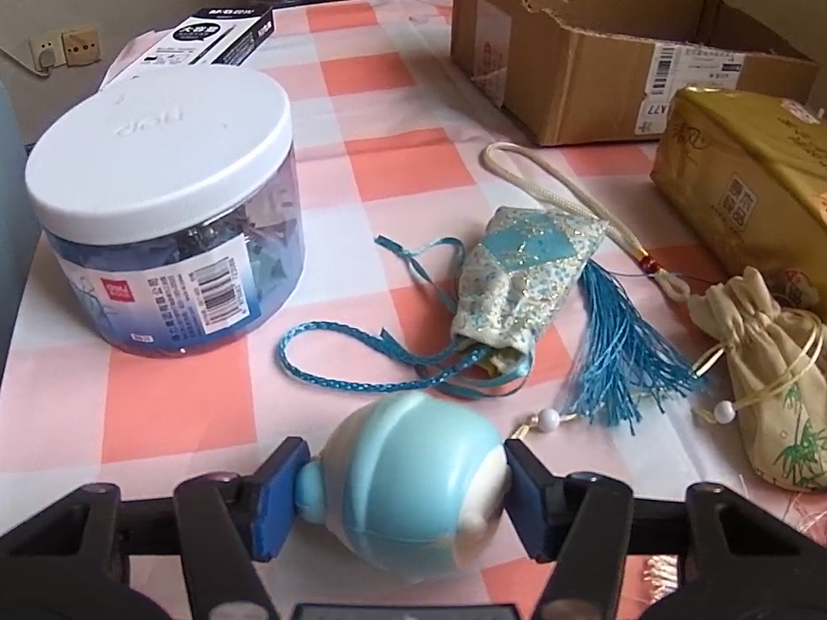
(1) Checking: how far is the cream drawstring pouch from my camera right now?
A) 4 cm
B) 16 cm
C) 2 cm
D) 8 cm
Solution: B) 16 cm
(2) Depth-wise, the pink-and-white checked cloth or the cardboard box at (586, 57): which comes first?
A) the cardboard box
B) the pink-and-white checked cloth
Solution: A) the cardboard box
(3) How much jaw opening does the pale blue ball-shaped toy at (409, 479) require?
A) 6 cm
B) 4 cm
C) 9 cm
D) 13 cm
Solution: B) 4 cm
